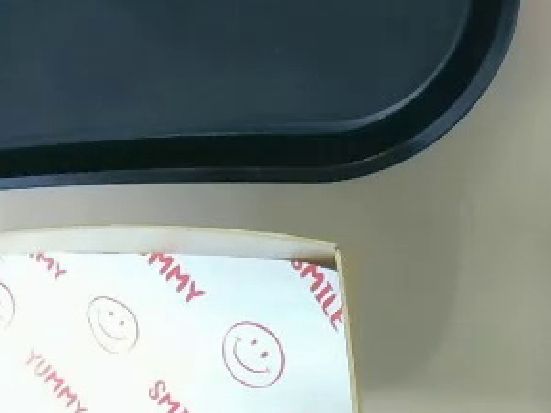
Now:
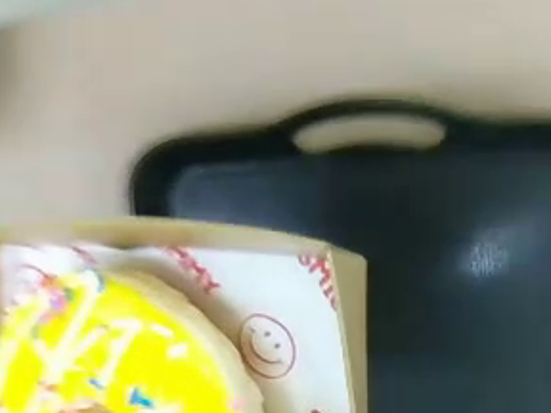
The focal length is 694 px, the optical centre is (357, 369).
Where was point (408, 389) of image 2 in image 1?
out of view
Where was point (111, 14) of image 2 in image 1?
out of view
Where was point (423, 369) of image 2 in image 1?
out of view
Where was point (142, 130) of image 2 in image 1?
out of view
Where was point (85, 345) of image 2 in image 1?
out of view
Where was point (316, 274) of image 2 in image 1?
moved
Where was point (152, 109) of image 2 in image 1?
out of view
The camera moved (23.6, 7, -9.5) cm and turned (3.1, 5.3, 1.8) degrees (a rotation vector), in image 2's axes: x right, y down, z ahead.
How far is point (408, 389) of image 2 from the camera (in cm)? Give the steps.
Match in image 1: out of view, so can't triangulate
Depth ~ 42.3 cm
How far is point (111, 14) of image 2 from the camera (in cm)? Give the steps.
Match in image 1: out of view, so can't triangulate
Depth ~ 36.9 cm
